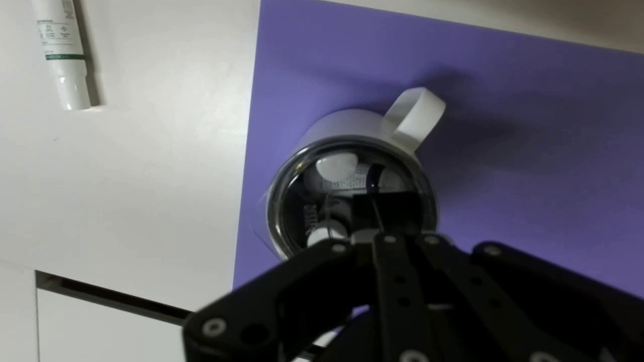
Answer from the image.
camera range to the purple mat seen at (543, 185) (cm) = 26.8
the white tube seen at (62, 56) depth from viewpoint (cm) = 25.2
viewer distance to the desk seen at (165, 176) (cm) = 29.5
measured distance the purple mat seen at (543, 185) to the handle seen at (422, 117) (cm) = 14.4
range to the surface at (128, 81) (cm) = 27.2
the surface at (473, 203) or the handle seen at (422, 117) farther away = surface at (473, 203)
